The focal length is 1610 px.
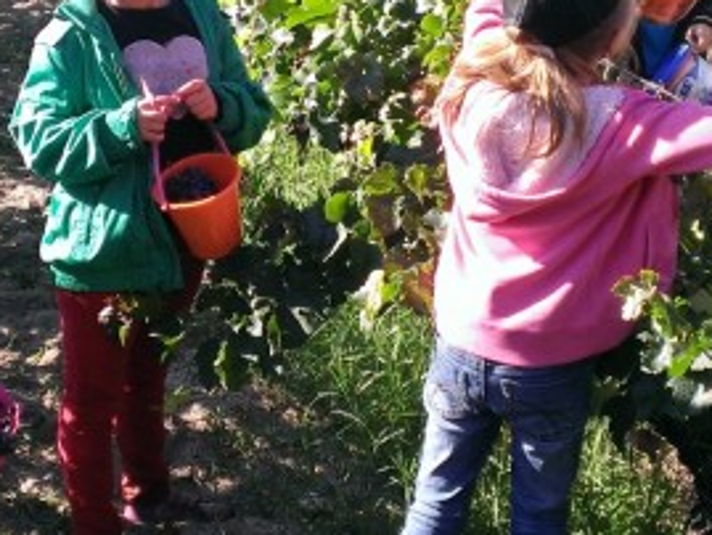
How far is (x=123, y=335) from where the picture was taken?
10.0 ft

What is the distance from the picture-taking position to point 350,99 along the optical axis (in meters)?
3.79

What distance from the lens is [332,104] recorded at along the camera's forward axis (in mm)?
3919

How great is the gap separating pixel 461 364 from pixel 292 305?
3.05 ft

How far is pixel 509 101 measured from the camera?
7.56ft

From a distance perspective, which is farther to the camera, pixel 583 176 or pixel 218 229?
pixel 218 229

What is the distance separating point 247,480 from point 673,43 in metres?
1.46

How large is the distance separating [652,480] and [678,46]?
871mm

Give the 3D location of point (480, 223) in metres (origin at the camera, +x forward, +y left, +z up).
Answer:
(2.47, -0.19, 0.07)

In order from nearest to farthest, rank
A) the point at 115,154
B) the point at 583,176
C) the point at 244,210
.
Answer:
the point at 583,176 < the point at 115,154 < the point at 244,210

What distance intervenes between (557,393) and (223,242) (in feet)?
2.52

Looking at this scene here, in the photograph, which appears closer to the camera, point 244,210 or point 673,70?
point 673,70

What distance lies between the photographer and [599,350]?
2507 millimetres

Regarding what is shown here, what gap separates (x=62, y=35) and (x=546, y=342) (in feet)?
3.52

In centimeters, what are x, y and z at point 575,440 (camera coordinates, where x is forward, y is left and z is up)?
(259, -35, -27)

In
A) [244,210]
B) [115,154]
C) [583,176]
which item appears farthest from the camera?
[244,210]

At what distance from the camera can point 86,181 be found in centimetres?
293

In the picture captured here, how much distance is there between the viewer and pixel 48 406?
4.10 metres

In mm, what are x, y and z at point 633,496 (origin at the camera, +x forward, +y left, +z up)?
(3168, -540, -443)

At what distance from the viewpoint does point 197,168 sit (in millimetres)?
3023

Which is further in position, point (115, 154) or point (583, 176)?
point (115, 154)

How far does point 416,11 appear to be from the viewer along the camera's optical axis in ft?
12.8

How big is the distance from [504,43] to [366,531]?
55.8 inches
